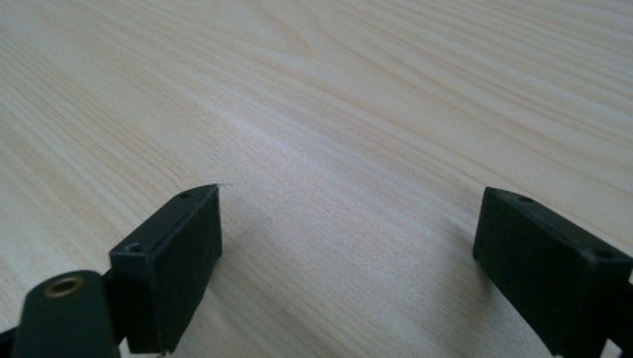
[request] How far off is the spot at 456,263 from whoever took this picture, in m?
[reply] 0.101 metres
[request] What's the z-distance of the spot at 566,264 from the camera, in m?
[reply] 0.061 metres
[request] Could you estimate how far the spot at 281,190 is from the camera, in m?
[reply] 0.113 metres
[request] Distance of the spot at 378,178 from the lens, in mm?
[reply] 116 millimetres
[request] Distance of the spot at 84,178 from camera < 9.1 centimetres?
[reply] No
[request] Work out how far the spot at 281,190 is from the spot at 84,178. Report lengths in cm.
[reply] 7.1 centimetres
